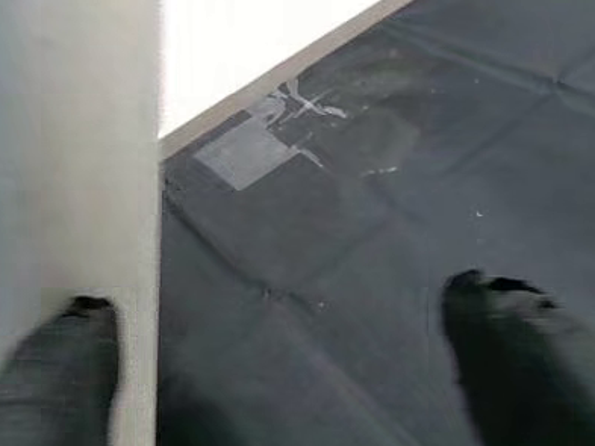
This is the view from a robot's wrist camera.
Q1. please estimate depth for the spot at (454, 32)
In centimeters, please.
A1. 45.9

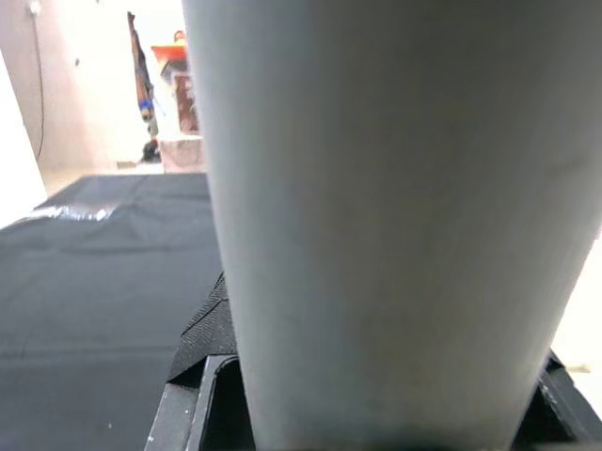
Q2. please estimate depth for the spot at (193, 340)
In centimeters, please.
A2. 6.9

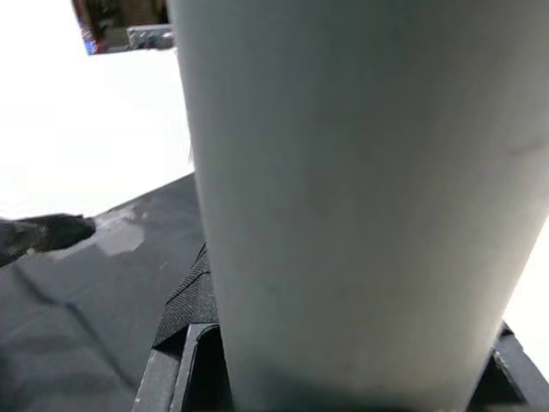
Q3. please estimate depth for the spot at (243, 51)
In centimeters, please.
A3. 4.0

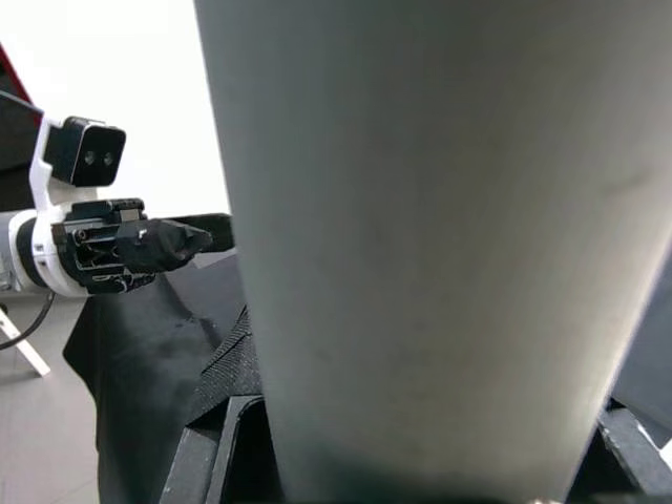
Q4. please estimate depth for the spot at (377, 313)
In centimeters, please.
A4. 4.5

